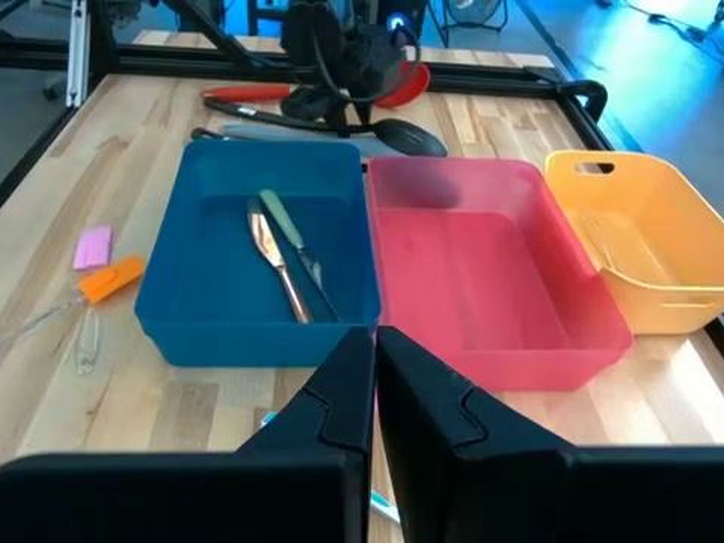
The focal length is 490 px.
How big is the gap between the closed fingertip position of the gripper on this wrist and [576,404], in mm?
361

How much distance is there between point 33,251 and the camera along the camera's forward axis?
1.539ft

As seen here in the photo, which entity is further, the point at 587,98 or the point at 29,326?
the point at 587,98

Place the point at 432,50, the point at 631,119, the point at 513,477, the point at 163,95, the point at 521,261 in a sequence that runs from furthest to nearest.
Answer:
the point at 631,119 → the point at 432,50 → the point at 163,95 → the point at 521,261 → the point at 513,477

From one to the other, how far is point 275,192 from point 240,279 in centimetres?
13.6

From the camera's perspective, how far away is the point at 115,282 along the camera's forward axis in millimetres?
439

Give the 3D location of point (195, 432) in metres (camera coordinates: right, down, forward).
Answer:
(-0.125, 0.120, 0.362)

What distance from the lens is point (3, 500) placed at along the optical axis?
0.033m

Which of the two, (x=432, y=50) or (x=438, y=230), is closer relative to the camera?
(x=438, y=230)

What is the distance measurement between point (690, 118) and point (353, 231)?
3001 mm

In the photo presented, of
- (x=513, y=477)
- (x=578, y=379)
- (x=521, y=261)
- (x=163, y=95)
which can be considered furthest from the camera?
(x=163, y=95)

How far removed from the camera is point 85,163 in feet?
1.891

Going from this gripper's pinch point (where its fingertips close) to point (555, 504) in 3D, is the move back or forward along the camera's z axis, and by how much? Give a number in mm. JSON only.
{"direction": "back", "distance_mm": 69}

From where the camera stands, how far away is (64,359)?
391mm

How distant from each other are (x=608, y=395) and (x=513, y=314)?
0.106 metres

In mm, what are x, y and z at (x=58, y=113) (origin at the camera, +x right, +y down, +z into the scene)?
(-428, -222, 665)

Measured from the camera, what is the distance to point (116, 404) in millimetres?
370

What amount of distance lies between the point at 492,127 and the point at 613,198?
0.731 ft

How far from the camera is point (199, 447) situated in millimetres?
355

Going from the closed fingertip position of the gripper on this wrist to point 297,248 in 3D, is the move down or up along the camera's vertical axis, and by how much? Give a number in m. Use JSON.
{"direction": "up", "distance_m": 0.042}

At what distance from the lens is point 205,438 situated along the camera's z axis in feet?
1.181

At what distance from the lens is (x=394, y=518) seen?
0.328 m

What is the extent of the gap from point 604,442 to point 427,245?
0.804 ft

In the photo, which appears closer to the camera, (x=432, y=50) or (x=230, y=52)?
(x=230, y=52)

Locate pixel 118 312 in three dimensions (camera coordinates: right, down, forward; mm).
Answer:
(-219, 37, 429)

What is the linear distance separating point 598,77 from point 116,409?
11.108 feet

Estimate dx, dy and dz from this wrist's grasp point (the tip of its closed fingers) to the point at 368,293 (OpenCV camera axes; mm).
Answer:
(0, 1, 317)
